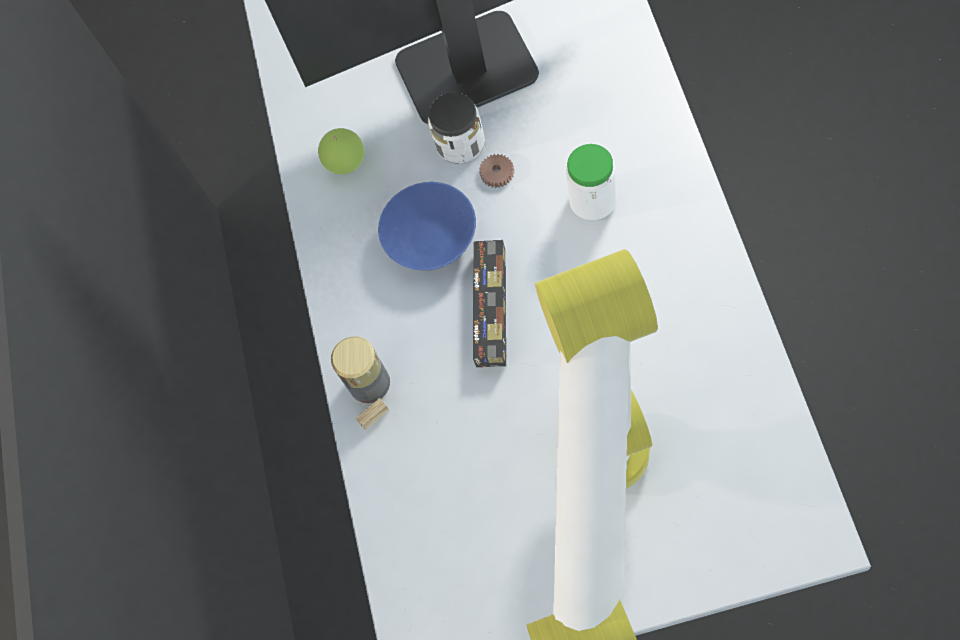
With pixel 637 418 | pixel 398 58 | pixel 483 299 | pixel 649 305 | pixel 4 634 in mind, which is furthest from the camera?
pixel 4 634

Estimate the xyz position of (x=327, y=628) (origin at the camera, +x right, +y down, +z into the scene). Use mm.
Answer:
(-338, 683, 2558)

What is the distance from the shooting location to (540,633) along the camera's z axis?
3.869ft

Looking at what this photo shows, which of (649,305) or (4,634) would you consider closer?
(649,305)

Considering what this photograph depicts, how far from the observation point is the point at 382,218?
186.5cm

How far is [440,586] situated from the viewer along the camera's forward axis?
1667mm

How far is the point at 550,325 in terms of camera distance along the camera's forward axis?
1.209 meters

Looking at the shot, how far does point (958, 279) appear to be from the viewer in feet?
8.804

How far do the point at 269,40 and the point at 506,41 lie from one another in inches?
17.16

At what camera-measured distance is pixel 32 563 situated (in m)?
1.419

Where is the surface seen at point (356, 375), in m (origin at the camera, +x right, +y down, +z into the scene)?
(-0.180, 0.081, 1.682)

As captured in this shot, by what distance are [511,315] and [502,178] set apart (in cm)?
24.1

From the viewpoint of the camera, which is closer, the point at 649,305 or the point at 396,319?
the point at 649,305

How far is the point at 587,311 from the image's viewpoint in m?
1.155

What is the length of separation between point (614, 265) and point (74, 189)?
45.43 inches

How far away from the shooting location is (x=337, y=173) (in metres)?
1.932

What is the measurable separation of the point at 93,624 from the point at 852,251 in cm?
193.2
